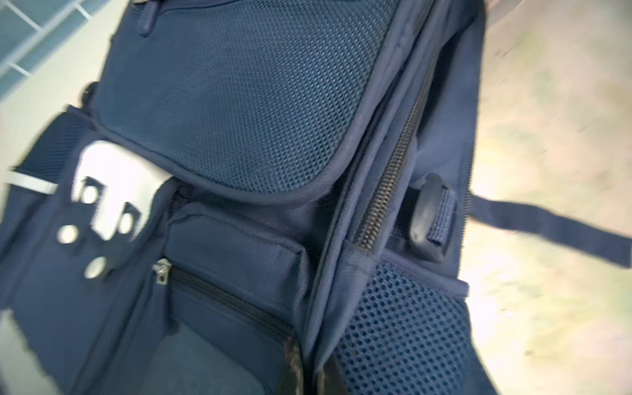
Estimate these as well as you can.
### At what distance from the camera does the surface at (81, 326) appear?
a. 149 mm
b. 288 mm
a

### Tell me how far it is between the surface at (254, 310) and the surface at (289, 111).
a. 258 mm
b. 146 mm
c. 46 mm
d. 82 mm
d

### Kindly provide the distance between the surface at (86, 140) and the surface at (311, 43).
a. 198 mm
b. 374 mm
a

